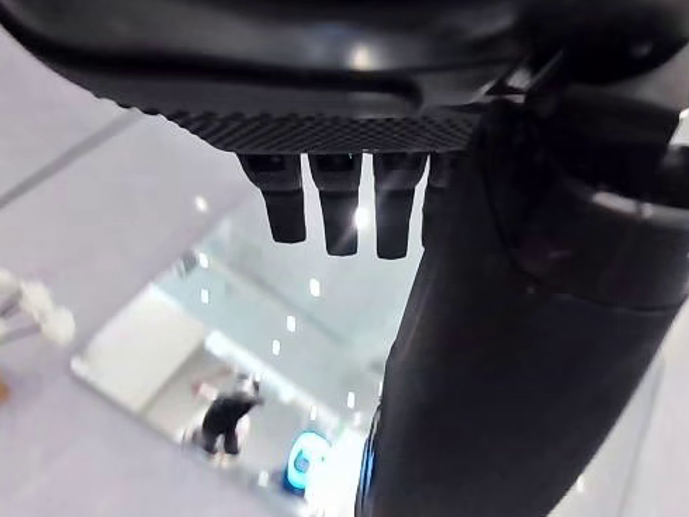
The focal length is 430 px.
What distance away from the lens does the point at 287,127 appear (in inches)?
2.94

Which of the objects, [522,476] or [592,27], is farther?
[522,476]

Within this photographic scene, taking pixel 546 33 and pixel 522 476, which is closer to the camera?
pixel 546 33

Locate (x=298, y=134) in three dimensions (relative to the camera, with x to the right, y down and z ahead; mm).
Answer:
(-8, -21, 78)

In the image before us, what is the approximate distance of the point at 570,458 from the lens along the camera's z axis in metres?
0.061

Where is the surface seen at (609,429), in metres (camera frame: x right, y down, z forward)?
(0.040, 0.026, 0.058)

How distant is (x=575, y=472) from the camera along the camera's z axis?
0.063 metres

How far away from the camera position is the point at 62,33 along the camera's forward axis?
0.167 feet

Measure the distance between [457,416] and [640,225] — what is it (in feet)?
0.122

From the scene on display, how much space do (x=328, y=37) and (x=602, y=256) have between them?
1.50 inches

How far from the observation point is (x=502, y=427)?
6.1cm

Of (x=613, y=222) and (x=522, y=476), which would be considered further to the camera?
(x=522, y=476)

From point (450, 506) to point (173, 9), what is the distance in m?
0.082

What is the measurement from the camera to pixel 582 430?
5.8 cm

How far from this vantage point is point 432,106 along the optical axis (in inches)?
2.24

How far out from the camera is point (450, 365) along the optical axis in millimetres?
59

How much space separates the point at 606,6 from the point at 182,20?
0.042 meters

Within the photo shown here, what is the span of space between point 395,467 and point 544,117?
0.203 ft

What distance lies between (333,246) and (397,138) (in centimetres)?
12.3

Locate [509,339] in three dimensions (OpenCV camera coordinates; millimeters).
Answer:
(22, 11, 53)

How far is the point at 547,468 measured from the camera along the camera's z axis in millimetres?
62
